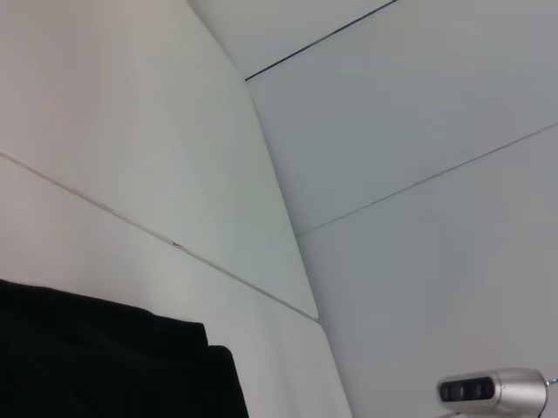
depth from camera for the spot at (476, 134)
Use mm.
929 millimetres

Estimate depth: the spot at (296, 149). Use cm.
106.4 centimetres

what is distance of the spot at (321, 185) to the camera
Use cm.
101.8 centimetres

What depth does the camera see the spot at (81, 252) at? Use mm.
385 millimetres

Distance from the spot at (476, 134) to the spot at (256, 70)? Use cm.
46.9 centimetres

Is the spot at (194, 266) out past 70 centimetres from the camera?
no

